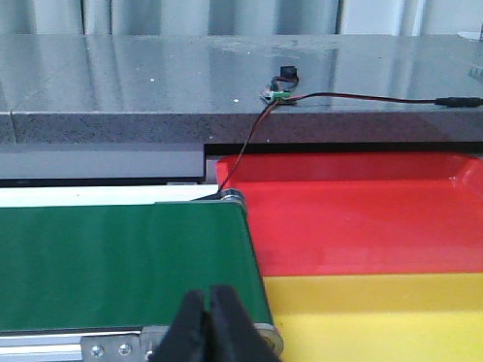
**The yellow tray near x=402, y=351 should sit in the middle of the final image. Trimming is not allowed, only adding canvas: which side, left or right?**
right

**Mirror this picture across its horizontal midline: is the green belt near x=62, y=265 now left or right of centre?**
left

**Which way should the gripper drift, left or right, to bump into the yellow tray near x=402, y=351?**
right

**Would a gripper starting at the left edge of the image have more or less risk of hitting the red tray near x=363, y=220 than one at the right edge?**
less

